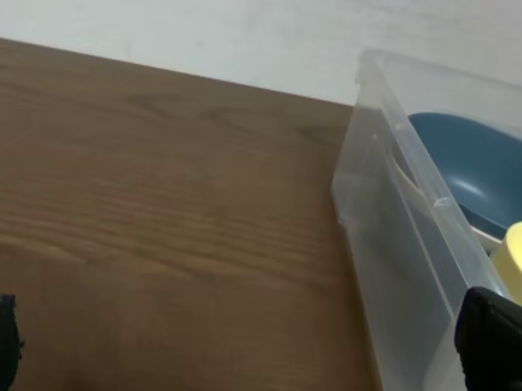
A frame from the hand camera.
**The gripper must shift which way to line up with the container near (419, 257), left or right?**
It's right for the container near (419, 257).

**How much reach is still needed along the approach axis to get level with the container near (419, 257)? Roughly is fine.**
Close to 13 centimetres.

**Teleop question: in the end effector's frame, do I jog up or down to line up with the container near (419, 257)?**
You'd move down.

